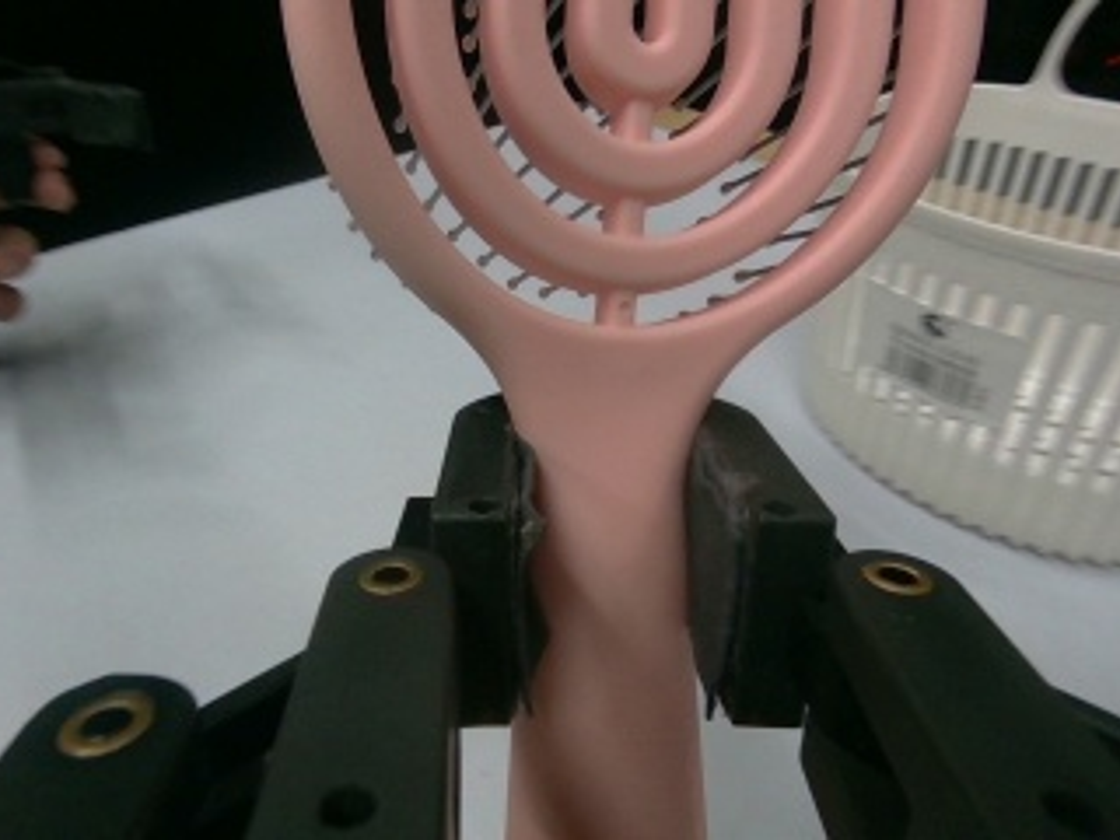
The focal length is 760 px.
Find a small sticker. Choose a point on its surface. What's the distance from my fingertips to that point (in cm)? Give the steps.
Where the fingertips would meet: pixel (583, 463), depth ≈ 11.2 cm
Small sticker: pixel (953, 358), depth ≈ 21.0 cm
Forward = object depth - fingertip depth = 21.0 - 11.2 = 9.8 cm
Right of the fingertips ≈ 11.0 cm
Down from the fingertips ≈ -2.3 cm
Straight-line distance = √(forward² + right² + down²) = √(9.8² + 11.0² + (-2.3)²) = 14.9 cm
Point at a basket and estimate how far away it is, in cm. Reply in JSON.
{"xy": [1037, 358], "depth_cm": 19.3}
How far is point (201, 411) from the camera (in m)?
0.331
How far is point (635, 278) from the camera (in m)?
0.076
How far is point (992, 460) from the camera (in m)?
0.216
